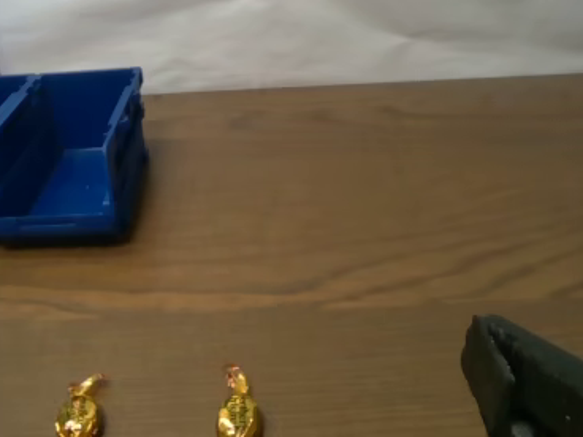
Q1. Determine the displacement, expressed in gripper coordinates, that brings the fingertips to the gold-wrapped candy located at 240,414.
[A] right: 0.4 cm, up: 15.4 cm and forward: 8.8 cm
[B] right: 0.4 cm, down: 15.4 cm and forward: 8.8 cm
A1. B

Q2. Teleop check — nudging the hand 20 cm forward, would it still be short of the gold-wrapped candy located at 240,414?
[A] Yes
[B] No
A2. B

